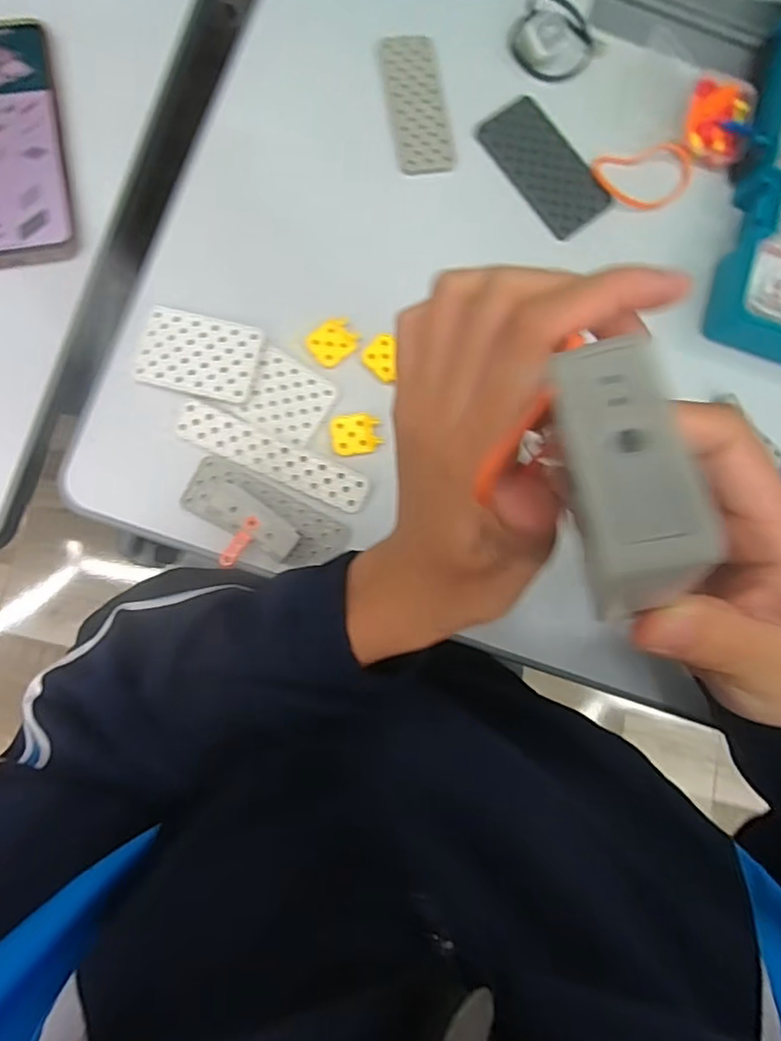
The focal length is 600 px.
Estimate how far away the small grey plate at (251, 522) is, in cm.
34.1
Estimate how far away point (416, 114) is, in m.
0.406
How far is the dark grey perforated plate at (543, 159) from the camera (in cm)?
40.9
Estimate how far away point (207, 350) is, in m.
0.367
